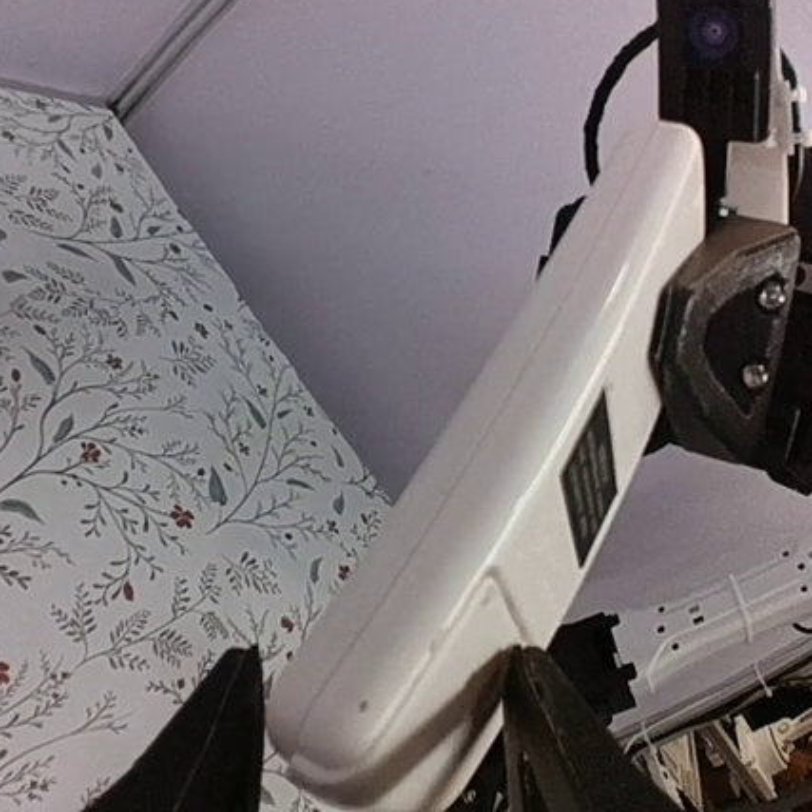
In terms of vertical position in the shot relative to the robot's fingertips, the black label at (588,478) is further up.
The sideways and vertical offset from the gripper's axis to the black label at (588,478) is 3.2 centimetres right and 2.7 centimetres up.
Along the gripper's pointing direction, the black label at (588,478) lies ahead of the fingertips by 1.7 centimetres.
